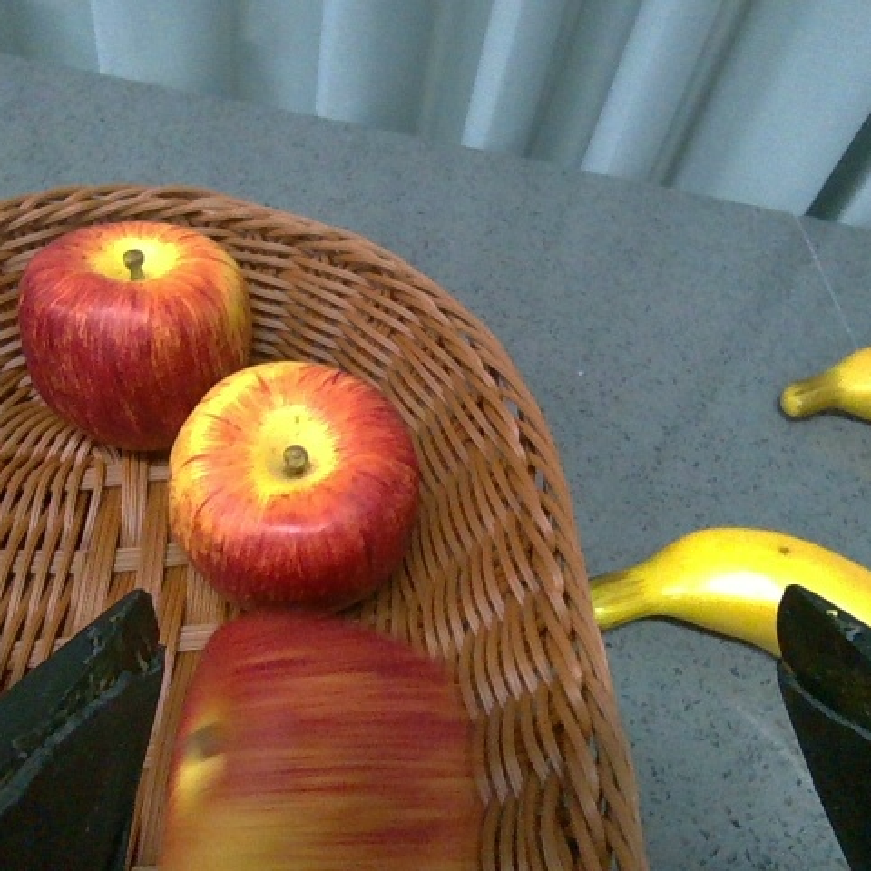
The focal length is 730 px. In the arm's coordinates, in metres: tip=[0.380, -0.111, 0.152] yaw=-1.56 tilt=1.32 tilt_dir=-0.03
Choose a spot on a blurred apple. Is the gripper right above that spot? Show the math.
Blurred apple: at (320, 752)
Going straight down, the gripper lands at: (337, 864)
Error right in the image: about -0.012 m
Error up in the image: about 0.004 m
Image right, in the arm's axes = (cos(yaw), sin(yaw)) = (cos(-1.56), sin(-1.56)) = (0.011, -1.000)
Image up, in the arm's axes = (-sin(yaw), cos(yaw)) = (1.000, 0.011)
Move = error right * image right + error up * image up = -0.012 * (0.011, -1.000) + 0.004 * (1.000, 0.011) = (0.004, 0.012) m
Target = tip + move = (0.380, -0.111) + (0.004, 0.012) = (0.384, -0.099) m
Length of the move = sqrt(0.004^2 + 0.012^2) = 0.013 m
Lined up (within 0.02 m)? 0.013 < 0.02, so yes
